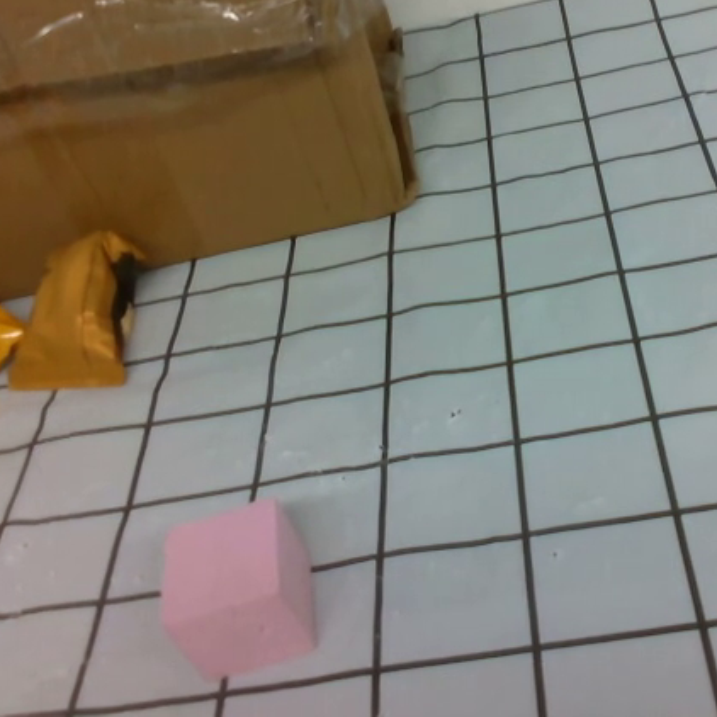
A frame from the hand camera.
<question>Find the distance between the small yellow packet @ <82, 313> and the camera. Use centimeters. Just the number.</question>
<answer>43.2</answer>
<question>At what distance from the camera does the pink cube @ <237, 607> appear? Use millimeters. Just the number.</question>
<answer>317</answer>
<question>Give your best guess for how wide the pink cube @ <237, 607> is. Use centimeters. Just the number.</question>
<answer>5.2</answer>
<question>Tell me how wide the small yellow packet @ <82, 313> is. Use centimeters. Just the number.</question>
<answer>4.4</answer>
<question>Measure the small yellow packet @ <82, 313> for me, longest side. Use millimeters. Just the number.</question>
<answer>65</answer>
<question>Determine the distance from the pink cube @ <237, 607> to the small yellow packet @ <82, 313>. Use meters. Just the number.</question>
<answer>0.173</answer>
